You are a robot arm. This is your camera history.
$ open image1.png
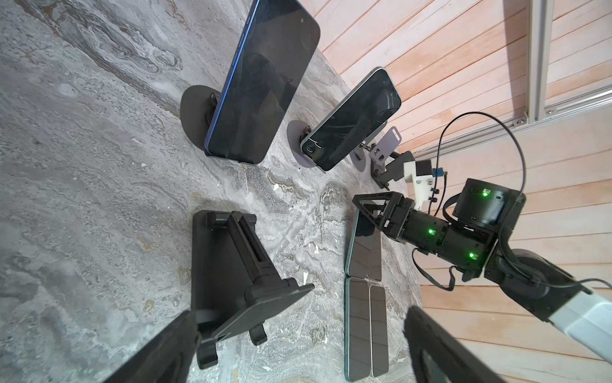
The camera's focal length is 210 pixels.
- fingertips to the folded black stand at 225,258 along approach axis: 10.9 centimetres.
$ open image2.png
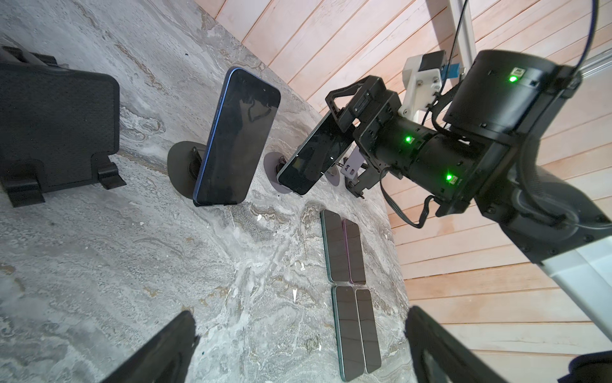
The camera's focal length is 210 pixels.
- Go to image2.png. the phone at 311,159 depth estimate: 33.4 centimetres.
